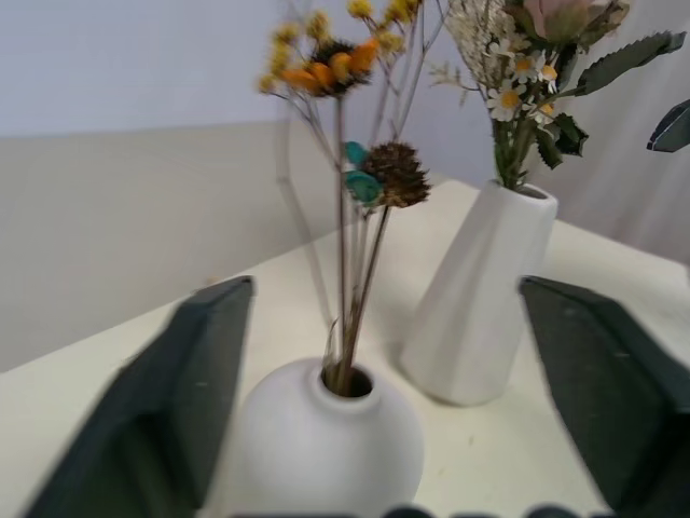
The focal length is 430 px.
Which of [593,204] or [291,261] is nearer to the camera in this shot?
[291,261]

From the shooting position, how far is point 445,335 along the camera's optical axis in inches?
10.36

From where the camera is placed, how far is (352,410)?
0.485ft

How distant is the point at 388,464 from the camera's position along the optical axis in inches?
6.07

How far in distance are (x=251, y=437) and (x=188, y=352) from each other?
88 millimetres

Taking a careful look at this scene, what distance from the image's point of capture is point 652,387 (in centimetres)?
6.2

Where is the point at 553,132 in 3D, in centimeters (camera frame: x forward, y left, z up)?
(21.0, -10.4, 6.5)

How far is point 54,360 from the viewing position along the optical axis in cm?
25.1

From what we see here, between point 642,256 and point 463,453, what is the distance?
1.924 ft

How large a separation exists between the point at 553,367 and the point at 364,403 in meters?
0.078

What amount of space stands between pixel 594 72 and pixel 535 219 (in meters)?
0.084

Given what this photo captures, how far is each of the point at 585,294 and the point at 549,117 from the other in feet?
0.512

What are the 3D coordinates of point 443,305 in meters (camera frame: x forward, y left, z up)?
(0.262, -0.060, -0.027)

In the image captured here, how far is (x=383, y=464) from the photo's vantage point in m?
0.151

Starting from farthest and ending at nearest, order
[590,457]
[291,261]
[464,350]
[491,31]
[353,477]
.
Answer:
[291,261] > [464,350] > [491,31] > [353,477] > [590,457]

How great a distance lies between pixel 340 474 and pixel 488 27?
0.674ft

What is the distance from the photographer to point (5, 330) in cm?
26.4

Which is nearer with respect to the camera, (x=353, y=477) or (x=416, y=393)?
(x=353, y=477)

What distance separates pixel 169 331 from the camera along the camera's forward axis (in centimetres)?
7.3

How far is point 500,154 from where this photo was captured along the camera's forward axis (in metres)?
0.231

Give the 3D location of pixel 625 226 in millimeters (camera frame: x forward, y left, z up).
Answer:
(1094, -730, 92)

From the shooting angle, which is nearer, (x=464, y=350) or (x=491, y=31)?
(x=491, y=31)

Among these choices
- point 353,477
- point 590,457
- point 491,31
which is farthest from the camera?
point 491,31
